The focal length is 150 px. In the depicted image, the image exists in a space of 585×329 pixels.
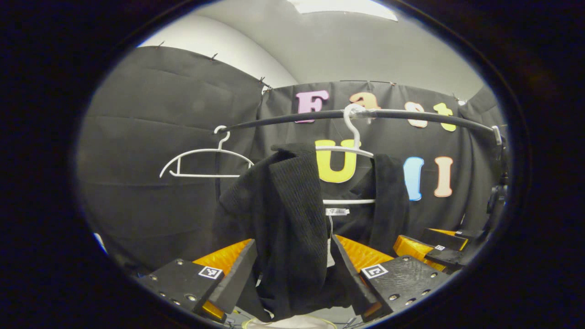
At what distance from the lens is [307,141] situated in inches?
42.35

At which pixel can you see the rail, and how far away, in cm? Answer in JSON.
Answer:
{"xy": [411, 114], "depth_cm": 19.0}

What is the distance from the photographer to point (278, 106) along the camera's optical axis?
122.5cm

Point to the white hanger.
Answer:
[357, 138]

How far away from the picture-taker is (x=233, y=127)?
17.51 inches

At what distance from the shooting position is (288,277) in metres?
0.171

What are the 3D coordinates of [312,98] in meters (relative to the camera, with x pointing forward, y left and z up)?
(1.098, -0.175, 0.664)

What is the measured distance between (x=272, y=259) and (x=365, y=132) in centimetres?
97.8

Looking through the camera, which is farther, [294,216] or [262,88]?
[262,88]

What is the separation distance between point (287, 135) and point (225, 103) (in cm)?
61.0

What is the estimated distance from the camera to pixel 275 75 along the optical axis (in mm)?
1954

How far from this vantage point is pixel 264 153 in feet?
3.905

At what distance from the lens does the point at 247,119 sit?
3.912ft

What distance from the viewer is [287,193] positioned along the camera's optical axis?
0.537 feet

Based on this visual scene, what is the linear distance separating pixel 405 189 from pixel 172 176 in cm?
104.2

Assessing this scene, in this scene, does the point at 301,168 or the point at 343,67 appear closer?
the point at 301,168

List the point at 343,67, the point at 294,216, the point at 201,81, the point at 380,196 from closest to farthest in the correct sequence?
the point at 294,216 → the point at 380,196 → the point at 201,81 → the point at 343,67

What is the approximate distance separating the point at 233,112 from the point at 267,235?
117.2 centimetres

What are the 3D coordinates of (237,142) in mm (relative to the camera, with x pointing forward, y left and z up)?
(1103, 437, 227)

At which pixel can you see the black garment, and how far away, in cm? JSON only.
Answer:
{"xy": [292, 215], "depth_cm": 16.0}
